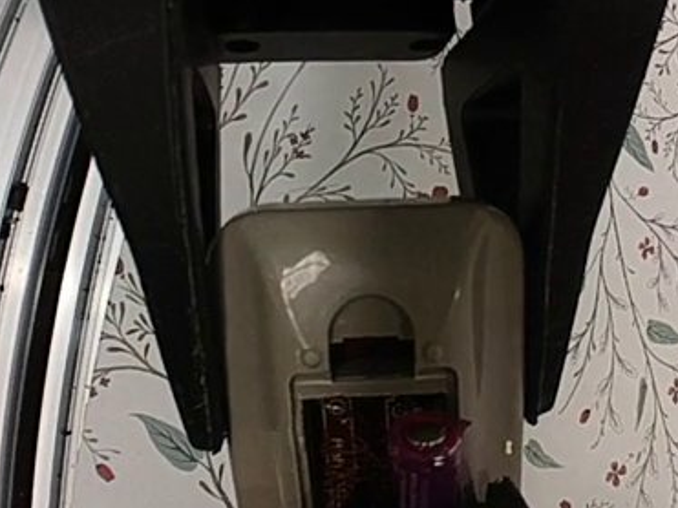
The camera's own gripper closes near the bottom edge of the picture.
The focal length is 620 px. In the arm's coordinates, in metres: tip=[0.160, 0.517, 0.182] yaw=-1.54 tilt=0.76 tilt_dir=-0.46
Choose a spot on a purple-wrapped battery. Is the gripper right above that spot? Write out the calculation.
Purple-wrapped battery: at (424, 439)
Going straight down, the gripper lands at: (433, 502)
Gap right in the picture ≈ -0.009 m
Gap up in the picture ≈ 0.015 m
Picture right, in the arm's axes = (cos(yaw), sin(yaw)) = (cos(-1.54), sin(-1.54)) = (0.031, -1.000)
Picture up, in the arm's axes = (-sin(yaw), cos(yaw)) = (1.000, 0.031)
Move = gap right × picture right + gap up × picture up = -0.009 × (0.031, -1.000) + 0.015 × (1.000, 0.031) = (0.015, 0.009) m
Goal = tip + move = (0.160, 0.517) + (0.015, 0.009) = (0.175, 0.526) m
Distance to move = √(0.015² + 0.009²) = 0.017 m
Lined up (within 0.02 m)? 0.017 < 0.02, so yes
